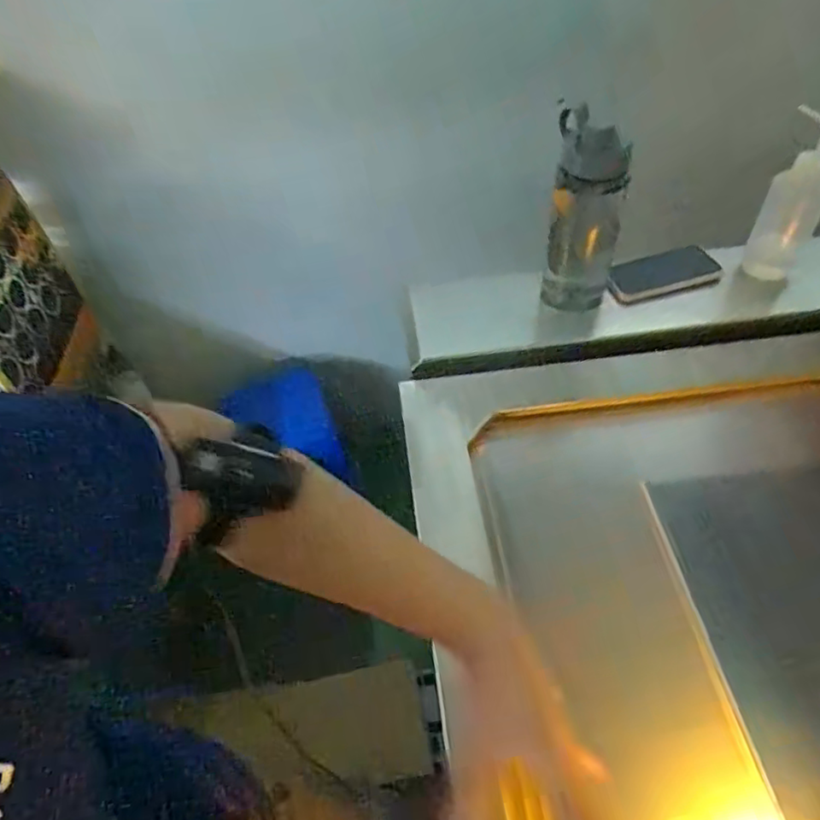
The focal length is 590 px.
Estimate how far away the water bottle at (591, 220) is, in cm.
80.2
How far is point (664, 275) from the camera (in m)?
0.87
